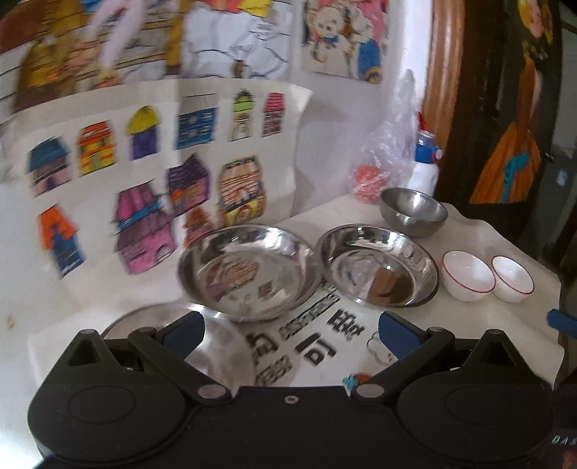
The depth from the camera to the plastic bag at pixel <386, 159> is 44.4 centimeters.
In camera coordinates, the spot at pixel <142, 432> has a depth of 4.0 centimeters.
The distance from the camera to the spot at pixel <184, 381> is 6.1 centimeters.
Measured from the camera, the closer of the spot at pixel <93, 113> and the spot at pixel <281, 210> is the spot at pixel <93, 113>.
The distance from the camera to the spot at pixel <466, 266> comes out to 33.3 centimeters.
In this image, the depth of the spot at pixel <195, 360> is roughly 22.3 centimeters.
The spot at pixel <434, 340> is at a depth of 8.3 centimeters.
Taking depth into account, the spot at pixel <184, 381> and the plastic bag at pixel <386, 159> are 47.4 centimeters apart.
